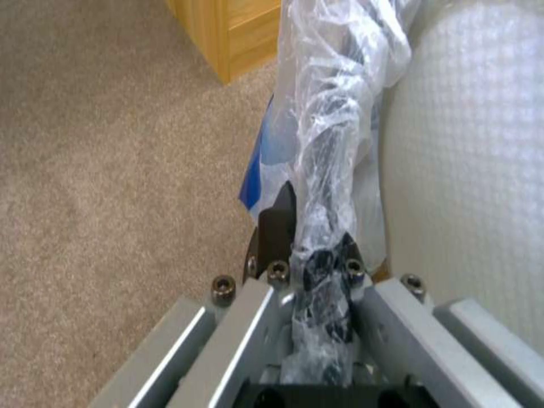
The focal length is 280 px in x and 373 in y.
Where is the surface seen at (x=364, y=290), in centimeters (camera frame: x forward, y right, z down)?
(9.9, 3.4, 2.3)

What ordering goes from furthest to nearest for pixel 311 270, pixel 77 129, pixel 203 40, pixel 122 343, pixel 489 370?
pixel 203 40
pixel 77 129
pixel 122 343
pixel 311 270
pixel 489 370

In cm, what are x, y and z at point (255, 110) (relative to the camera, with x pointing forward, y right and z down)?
(55.5, -3.0, -14.2)

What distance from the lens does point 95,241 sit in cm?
41.6

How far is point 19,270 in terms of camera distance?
1.285ft

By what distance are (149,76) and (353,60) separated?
1.814ft

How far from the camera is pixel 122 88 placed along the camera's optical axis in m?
0.55

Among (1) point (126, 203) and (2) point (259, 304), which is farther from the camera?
(1) point (126, 203)

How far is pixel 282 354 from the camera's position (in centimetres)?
10.1

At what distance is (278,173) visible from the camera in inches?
5.67

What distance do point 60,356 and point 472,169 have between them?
0.46 metres

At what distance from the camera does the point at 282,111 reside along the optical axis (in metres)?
0.14

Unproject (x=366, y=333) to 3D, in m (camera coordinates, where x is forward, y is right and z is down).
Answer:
(0.096, 0.033, 0.034)

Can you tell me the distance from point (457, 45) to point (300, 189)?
94 mm

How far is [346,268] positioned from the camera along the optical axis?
103 mm

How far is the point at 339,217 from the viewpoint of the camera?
0.11 metres

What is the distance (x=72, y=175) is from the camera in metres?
0.46

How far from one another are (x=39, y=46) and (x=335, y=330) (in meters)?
0.76

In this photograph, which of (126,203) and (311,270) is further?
(126,203)

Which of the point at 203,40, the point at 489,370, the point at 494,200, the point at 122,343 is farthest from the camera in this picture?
the point at 203,40

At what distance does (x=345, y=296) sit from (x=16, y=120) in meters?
0.65

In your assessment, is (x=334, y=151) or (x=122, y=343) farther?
(x=122, y=343)

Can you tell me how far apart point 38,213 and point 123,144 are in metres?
0.15
